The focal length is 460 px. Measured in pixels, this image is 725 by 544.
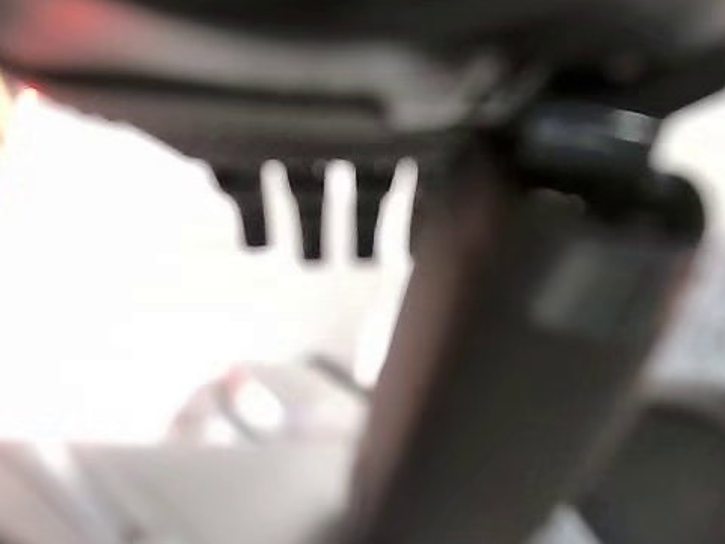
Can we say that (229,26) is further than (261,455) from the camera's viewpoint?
No

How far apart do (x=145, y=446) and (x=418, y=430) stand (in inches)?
2.85

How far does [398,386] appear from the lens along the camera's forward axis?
72 millimetres

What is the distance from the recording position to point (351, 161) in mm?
74

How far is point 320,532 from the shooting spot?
0.352ft

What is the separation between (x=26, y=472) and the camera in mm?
81

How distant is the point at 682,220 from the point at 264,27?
0.149 ft

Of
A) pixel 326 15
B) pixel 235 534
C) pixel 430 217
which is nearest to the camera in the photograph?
pixel 326 15

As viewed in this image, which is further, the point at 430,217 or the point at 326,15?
the point at 430,217

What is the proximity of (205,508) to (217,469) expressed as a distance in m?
0.012

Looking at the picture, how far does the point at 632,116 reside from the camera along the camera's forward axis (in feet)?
0.178

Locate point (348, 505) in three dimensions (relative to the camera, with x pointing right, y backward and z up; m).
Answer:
(-0.003, -0.089, -0.048)

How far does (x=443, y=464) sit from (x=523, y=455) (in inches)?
0.48

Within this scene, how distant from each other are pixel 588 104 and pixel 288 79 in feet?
0.112

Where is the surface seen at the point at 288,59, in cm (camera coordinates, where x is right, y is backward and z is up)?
(-0.8, -4.9, 2.2)

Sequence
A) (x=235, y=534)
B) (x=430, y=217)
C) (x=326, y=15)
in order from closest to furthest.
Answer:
1. (x=326, y=15)
2. (x=430, y=217)
3. (x=235, y=534)

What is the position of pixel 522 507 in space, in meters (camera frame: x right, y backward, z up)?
(0.027, -0.075, -0.040)

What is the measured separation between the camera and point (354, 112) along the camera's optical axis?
0.058 meters

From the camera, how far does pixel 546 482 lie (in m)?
0.071

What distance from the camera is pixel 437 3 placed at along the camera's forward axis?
0.143 ft

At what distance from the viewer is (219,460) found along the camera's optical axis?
0.113 meters
